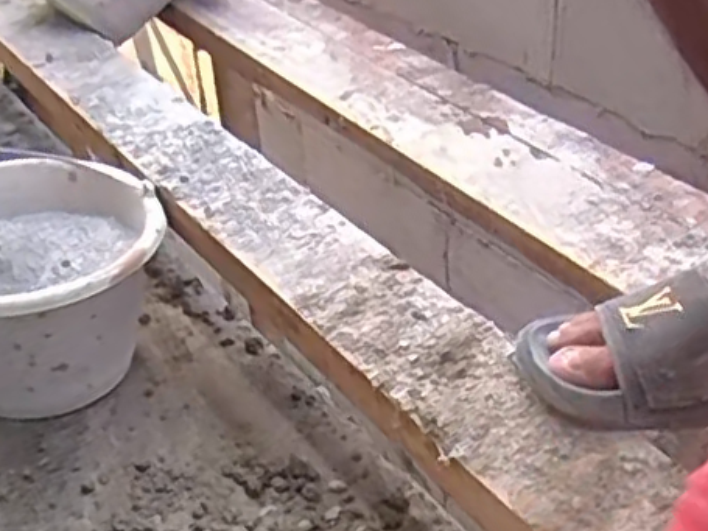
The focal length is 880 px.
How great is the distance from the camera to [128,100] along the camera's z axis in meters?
0.92

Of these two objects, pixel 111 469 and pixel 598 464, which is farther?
pixel 111 469

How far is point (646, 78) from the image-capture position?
123.7 centimetres

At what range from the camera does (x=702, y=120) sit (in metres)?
1.21

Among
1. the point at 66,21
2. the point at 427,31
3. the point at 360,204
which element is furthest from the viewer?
the point at 360,204

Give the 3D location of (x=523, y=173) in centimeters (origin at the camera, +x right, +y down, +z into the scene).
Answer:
(15.3, -8.3, 79.1)

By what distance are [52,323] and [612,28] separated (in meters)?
0.93

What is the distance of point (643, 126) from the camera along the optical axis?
1.26 m

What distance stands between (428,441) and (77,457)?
1.129 feet

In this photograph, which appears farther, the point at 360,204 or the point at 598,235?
the point at 360,204

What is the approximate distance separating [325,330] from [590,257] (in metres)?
0.23

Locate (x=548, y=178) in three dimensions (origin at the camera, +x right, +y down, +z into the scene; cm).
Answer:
(17.3, -7.8, 78.1)

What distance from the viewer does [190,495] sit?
27.97 inches

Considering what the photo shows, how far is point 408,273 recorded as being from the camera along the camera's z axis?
67.0 cm

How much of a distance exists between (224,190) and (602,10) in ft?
2.48

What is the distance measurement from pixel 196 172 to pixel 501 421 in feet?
1.30

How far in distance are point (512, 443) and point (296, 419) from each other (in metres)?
0.30

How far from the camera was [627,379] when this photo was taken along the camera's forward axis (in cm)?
53.0

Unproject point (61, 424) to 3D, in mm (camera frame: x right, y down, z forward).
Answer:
(-258, 140, 774)

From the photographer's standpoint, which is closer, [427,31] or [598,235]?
[598,235]

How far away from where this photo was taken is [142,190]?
31.67 inches

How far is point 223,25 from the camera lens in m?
1.09

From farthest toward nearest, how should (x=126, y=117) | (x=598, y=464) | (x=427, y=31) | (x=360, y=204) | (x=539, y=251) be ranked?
(x=360, y=204), (x=427, y=31), (x=126, y=117), (x=539, y=251), (x=598, y=464)
